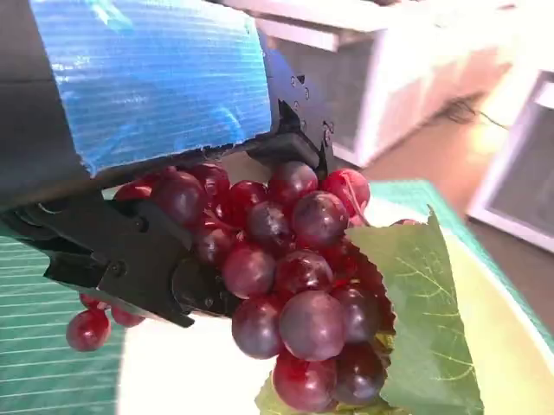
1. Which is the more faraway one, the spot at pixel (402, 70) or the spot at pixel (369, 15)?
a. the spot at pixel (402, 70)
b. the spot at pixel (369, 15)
a
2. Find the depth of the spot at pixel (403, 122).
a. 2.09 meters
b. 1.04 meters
a
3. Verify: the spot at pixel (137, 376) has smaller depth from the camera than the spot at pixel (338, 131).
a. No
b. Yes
b
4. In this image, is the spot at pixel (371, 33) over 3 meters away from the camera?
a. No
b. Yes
a
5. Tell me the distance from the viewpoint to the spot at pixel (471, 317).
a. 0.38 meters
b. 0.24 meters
b
